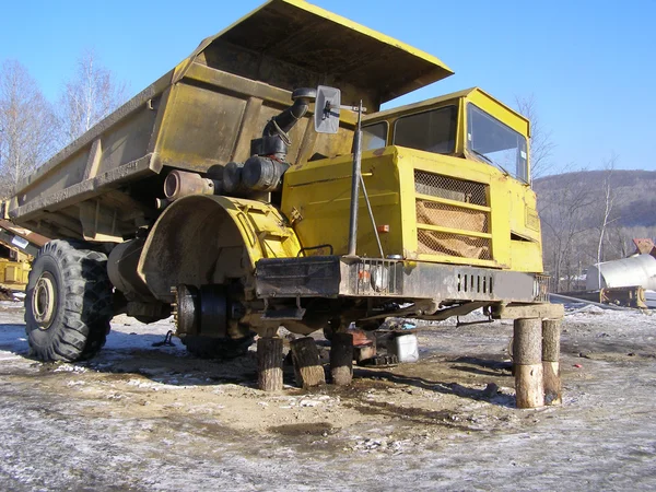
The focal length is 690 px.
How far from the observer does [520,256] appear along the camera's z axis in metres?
6.01

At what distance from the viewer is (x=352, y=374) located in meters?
6.93

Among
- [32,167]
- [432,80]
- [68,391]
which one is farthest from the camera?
[32,167]

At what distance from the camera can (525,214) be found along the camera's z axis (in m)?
6.24

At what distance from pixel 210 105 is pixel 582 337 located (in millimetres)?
8465

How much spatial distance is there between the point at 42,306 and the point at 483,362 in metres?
5.33

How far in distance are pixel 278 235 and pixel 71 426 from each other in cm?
214

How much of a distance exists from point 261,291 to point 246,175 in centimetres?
135

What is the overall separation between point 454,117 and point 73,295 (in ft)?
14.8

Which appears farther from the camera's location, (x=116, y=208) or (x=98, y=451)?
(x=116, y=208)

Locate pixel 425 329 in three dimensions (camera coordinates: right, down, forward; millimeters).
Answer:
(1940, 1658, 13609)

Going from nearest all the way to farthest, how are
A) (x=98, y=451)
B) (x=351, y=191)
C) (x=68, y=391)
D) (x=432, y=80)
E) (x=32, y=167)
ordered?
(x=98, y=451) → (x=351, y=191) → (x=68, y=391) → (x=432, y=80) → (x=32, y=167)

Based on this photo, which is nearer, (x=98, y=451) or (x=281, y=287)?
(x=98, y=451)

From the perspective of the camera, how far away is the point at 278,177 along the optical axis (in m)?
6.20

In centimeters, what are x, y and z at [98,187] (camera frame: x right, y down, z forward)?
(-250, -64, 750)

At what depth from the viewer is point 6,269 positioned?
61.9 feet

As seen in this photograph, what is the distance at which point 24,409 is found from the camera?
16.9ft

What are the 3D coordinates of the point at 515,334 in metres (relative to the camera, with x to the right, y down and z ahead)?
(1.53, 0.72, 5.61)

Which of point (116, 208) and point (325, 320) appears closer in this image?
point (325, 320)

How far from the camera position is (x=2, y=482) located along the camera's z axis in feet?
11.3

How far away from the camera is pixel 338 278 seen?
4840 mm

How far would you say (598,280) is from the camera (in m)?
25.3

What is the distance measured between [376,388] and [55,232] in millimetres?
5308
